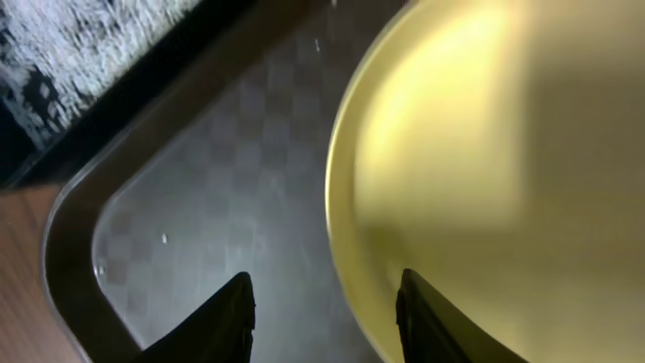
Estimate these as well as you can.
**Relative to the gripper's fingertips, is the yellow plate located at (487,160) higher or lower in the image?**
higher

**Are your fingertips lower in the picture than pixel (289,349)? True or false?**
false

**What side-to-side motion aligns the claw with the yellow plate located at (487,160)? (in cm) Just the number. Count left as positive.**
-6.8

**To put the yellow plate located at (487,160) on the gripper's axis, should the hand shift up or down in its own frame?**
up

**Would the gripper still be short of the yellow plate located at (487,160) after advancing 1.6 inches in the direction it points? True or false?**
true

